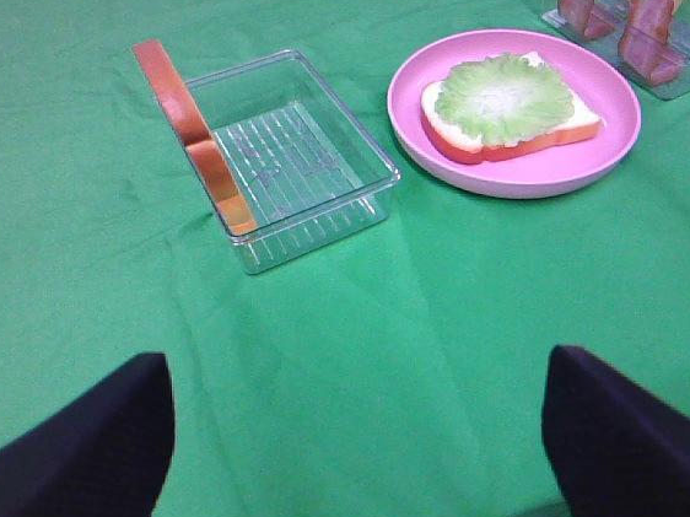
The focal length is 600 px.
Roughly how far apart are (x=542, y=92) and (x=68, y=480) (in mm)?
503

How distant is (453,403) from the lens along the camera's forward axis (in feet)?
1.238

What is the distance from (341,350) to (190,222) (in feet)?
0.548

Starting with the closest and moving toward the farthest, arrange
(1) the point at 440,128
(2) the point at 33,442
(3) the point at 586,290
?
(2) the point at 33,442 < (3) the point at 586,290 < (1) the point at 440,128

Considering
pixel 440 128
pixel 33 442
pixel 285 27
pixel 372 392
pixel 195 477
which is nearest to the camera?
pixel 33 442

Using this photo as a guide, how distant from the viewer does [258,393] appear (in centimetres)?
38.7

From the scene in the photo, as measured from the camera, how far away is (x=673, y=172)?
0.492 m

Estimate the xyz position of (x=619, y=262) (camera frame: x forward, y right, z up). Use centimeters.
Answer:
(43.8, 19.9, -0.3)

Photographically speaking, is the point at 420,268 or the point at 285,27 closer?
the point at 420,268

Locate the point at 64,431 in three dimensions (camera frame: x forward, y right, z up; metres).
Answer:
(0.089, -0.040, -0.024)

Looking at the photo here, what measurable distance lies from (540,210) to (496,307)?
101 mm

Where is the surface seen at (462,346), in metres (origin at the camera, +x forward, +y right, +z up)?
(0.401, 0.077, -0.058)

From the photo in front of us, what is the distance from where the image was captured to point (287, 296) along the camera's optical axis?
1.415 ft

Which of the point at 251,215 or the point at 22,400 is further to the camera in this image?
the point at 251,215

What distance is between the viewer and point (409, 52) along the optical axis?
0.615m

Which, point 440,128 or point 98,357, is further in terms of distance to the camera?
point 440,128

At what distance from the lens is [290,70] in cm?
54.6

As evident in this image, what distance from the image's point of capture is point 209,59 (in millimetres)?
621

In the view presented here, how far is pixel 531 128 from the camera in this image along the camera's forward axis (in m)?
0.491

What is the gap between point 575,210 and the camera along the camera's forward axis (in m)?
0.471

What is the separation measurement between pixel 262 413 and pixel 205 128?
0.596 feet

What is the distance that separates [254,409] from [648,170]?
0.366m
